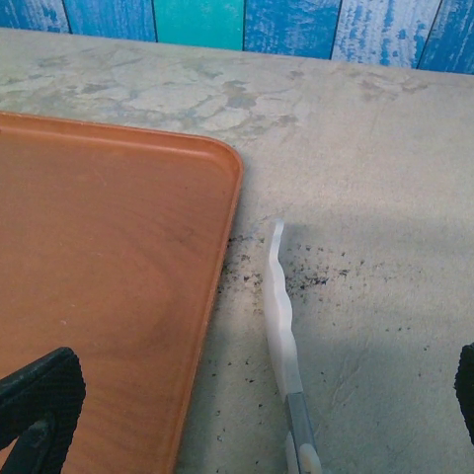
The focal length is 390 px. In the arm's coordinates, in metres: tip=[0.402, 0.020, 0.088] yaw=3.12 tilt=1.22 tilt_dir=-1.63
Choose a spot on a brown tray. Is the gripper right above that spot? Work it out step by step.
Brown tray: at (88, 229)
Where the gripper would land: (252, 449)
Offset right in the image ~ -0.097 m
Offset up in the image ~ 0.109 m
Image right, in the arm's axes = (cos(yaw), sin(yaw)) = (cos(3.12), sin(3.12)) = (-1.000, 0.022)
Image up, in the arm's axes = (-sin(yaw), cos(yaw)) = (-0.022, -1.000)
Move = offset right * image right + offset up * image up = -0.097 * (-1.000, 0.022) + 0.109 * (-0.022, -1.000) = (0.095, -0.111) m
New position = tip + move = (0.402, 0.020) + (0.095, -0.111) = (0.497, -0.091) m
Distance to move = sqrt(0.095**2 + (-0.111)**2) = 0.146 m
Lined up (within 0.02 m)? 0.146 >= 0.02, so no
